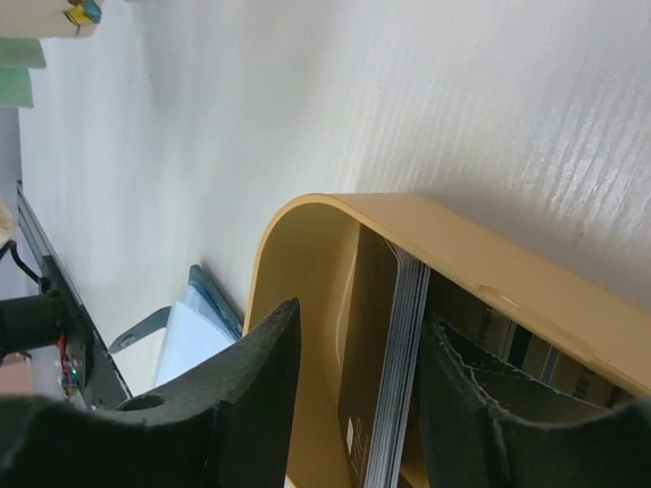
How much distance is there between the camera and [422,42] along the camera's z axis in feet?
0.516

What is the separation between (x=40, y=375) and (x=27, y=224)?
0.257 metres

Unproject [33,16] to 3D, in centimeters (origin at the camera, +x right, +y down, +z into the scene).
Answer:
(-15.2, -11.9, 26.9)

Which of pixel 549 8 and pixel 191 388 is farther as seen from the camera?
pixel 549 8

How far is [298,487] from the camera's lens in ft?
0.524

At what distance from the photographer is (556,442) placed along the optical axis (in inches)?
1.65

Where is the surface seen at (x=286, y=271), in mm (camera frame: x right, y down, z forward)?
(-13, 10, 172)

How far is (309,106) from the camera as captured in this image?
205 millimetres

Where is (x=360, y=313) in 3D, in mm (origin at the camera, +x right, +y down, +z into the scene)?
(12, 24, 168)

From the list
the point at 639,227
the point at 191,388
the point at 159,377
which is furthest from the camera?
the point at 159,377

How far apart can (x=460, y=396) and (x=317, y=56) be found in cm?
16.0

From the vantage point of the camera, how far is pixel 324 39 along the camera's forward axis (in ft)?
0.637

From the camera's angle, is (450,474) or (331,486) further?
(331,486)

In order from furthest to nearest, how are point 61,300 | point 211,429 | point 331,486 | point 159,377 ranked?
1. point 61,300
2. point 159,377
3. point 331,486
4. point 211,429

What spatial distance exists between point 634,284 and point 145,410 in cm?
11.0

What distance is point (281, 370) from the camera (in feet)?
0.347

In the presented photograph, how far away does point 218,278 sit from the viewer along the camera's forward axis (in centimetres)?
28.9

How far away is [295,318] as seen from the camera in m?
0.130

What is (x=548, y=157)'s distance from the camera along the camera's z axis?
128 millimetres

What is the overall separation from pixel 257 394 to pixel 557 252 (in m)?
0.090

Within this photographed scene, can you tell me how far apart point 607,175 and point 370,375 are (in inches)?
3.72

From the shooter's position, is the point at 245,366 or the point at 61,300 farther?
the point at 61,300
